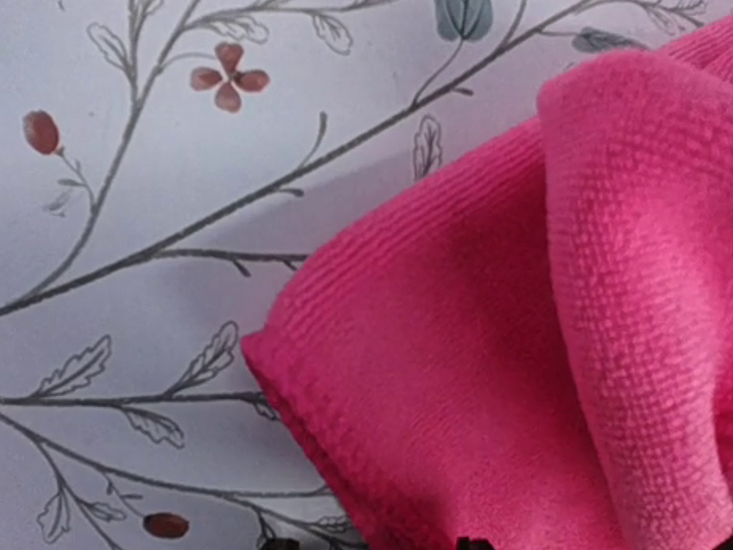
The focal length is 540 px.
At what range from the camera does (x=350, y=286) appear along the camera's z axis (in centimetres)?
8.5

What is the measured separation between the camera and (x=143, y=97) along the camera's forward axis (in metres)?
0.082

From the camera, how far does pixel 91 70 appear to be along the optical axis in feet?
0.257

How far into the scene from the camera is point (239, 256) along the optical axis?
8.8cm

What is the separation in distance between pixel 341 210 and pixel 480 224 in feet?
0.079

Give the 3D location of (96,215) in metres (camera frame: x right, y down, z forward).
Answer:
(-0.044, -0.010, 0.081)

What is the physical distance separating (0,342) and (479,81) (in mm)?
99

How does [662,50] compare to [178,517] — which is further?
[662,50]

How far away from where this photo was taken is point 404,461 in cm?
9.1

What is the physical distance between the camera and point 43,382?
7.9 cm

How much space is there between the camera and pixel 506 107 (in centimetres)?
10.2

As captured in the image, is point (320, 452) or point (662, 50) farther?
point (662, 50)

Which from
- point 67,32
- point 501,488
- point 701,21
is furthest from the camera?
point 701,21

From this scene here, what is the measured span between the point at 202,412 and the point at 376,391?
0.030 metres

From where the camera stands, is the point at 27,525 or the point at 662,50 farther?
the point at 662,50

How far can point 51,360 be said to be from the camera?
0.079 metres

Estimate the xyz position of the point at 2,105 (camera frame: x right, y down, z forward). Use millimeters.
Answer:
(-61, -29, 74)

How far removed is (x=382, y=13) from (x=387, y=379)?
0.066 m

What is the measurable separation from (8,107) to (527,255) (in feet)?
0.306

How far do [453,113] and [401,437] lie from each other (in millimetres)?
60

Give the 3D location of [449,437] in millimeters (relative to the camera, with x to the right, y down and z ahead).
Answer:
(15, 29, 93)

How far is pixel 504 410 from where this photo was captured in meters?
0.096

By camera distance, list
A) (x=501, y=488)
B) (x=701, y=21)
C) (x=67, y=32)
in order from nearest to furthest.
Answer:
(x=67, y=32) < (x=501, y=488) < (x=701, y=21)
